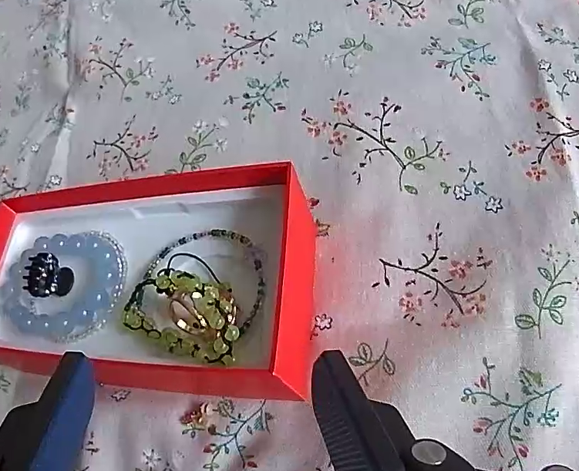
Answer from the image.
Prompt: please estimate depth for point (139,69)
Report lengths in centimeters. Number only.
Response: 33.5

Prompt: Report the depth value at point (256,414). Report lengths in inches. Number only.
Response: 8.3

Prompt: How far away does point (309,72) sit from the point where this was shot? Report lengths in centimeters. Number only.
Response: 29.2

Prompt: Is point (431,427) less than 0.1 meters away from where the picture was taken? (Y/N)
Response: N

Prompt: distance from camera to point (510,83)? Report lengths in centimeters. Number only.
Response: 24.8

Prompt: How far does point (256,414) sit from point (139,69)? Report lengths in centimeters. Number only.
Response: 26.4

